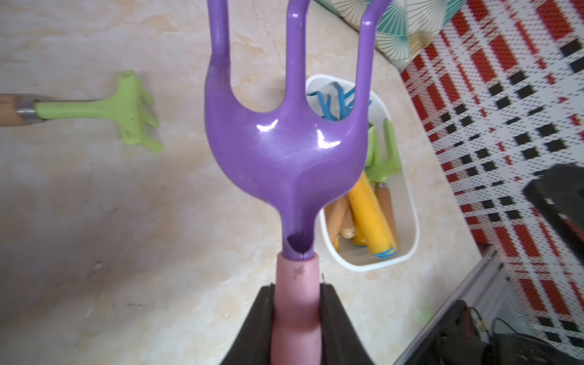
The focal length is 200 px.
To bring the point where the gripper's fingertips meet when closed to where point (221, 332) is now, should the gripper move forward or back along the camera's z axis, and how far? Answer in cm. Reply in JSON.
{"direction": "forward", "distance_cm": 11.0}

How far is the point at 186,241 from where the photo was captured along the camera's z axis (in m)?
0.21

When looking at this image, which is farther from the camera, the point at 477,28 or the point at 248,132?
the point at 477,28

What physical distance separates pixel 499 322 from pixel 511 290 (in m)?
0.11

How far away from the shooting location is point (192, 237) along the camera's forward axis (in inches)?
8.56

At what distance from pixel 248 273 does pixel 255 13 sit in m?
0.39

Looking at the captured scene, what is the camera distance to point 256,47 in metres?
0.34

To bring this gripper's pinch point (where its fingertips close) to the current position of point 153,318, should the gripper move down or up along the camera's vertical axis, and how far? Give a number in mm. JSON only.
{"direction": "down", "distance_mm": 67}

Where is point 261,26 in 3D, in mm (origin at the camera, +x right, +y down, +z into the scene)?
(-58, -248, 354)

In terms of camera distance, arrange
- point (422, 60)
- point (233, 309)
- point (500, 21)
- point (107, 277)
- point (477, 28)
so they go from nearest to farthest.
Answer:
point (107, 277), point (233, 309), point (500, 21), point (477, 28), point (422, 60)

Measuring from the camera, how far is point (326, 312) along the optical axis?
0.07 metres

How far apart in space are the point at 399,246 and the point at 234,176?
0.28 metres

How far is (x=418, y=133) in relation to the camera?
1.611 ft

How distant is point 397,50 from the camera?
0.48 metres

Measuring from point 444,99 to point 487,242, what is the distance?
0.35m

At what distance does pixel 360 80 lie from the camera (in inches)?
3.58

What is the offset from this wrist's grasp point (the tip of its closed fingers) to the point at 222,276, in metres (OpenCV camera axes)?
(-0.078, 0.046, 0.124)

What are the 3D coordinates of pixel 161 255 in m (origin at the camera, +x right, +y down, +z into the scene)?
(-0.132, 0.069, 0.201)

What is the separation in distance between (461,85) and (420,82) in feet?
0.33

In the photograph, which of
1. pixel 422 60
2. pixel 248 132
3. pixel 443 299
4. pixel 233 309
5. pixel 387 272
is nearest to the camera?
pixel 248 132

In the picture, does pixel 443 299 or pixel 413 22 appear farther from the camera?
pixel 413 22

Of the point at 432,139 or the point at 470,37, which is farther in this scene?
the point at 432,139

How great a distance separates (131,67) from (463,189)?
2.297 feet

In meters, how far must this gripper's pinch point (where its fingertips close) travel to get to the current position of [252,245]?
0.16

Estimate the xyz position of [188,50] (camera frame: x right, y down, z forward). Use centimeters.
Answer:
(-14.5, -16.6, 27.8)

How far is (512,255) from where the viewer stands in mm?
472

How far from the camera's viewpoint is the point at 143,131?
0.657 feet
